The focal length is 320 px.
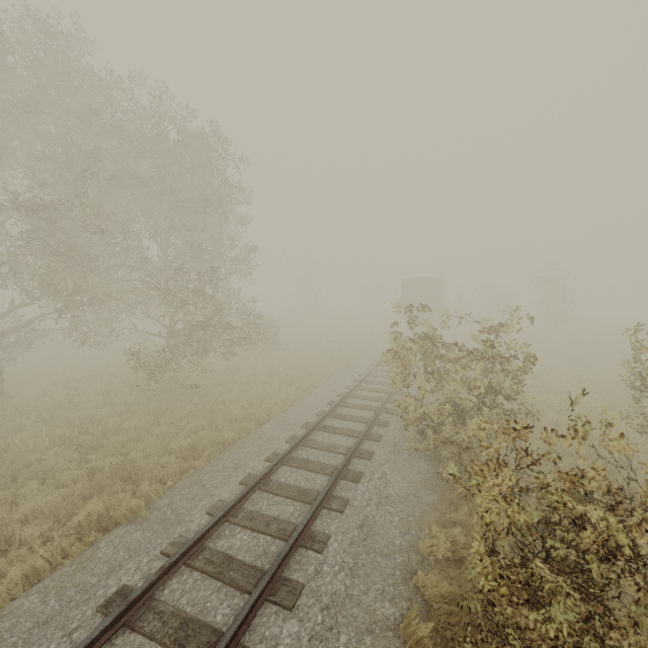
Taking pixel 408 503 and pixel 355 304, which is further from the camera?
pixel 355 304

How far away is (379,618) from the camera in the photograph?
4.52 metres

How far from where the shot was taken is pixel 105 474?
8.11m

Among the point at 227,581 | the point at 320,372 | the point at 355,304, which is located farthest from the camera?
the point at 355,304

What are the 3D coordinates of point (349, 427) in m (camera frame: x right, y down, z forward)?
(0.81, 3.25, 10.16)

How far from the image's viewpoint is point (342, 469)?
770 cm

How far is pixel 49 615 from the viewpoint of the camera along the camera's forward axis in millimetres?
4602

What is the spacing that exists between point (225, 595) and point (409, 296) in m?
26.8

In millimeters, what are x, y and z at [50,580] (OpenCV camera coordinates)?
(-4369, 4094, 5168)

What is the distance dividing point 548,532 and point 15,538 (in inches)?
369

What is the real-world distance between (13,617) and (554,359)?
23.4 m

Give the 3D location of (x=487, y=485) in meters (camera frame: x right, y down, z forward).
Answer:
(1.59, 1.57, 3.16)

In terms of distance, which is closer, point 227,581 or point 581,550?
point 581,550

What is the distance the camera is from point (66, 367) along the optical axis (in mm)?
19125

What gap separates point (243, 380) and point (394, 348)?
412 inches

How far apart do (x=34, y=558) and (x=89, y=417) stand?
7.08 metres

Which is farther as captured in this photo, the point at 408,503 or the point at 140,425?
the point at 140,425

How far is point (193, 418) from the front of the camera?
11.8 m

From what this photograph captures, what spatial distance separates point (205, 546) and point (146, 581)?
101cm

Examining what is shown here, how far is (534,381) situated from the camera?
51.1ft

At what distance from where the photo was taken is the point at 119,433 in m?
10.2

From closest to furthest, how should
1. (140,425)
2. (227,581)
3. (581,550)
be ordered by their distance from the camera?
(581,550) < (227,581) < (140,425)
